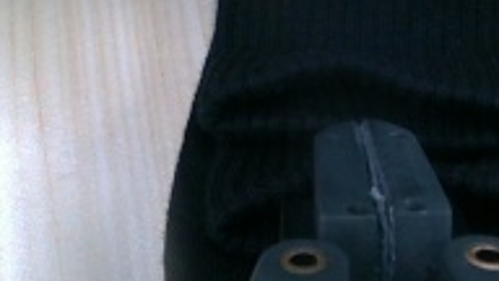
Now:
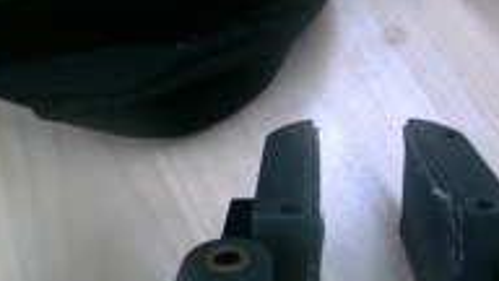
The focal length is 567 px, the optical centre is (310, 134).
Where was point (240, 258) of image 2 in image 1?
on the gripper
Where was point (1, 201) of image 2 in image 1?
out of view
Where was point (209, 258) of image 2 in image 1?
on the gripper
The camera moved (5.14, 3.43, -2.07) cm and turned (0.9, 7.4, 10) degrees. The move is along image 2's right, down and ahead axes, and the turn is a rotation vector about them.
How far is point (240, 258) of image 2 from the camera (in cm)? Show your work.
Match in image 1: it moves with the camera, so can't triangulate
Depth ≈ 6.6 cm
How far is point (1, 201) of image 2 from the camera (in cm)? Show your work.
Match in image 1: out of view, so can't triangulate
Depth ≈ 12.6 cm
